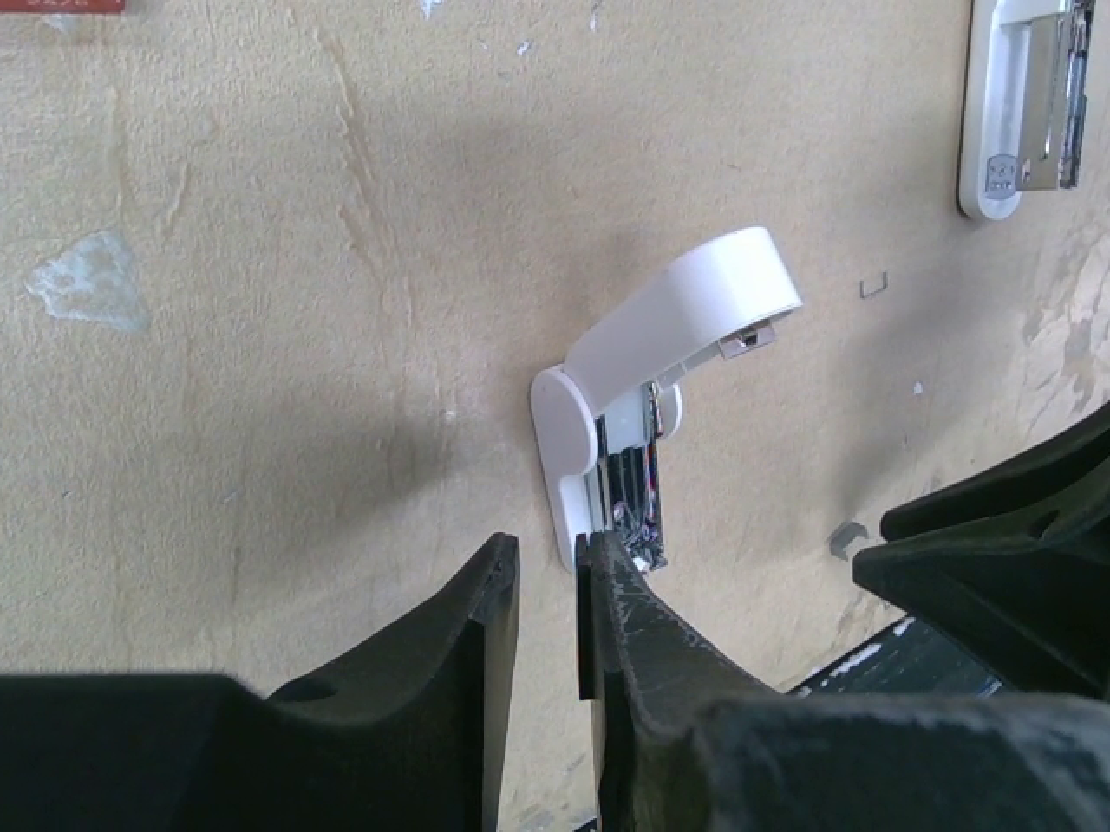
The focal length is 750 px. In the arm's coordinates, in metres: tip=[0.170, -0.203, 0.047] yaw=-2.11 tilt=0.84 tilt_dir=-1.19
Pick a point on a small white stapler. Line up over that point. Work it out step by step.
Small white stapler: at (701, 312)
Spot straight below the gripper: (474, 499)
Gap right in the picture ≈ 0.013 m
Gap up in the picture ≈ 0.047 m
Picture right, in the arm's axes = (cos(yaw), sin(yaw)) = (cos(-2.11), sin(-2.11)) = (-0.513, -0.858)
Picture up, in the arm's axes = (-sin(yaw), cos(yaw)) = (0.858, -0.513)
Move = gap right * picture right + gap up * picture up = 0.013 * (-0.513, -0.858) + 0.047 * (0.858, -0.513) = (0.034, -0.035) m
Target = tip + move = (0.170, -0.203) + (0.034, -0.035) = (0.204, -0.238) m
Length of the move = sqrt(0.034^2 + (-0.035)^2) = 0.049 m
Lined up to begin with (within 0.02 m)? 0.049 >= 0.02, so no
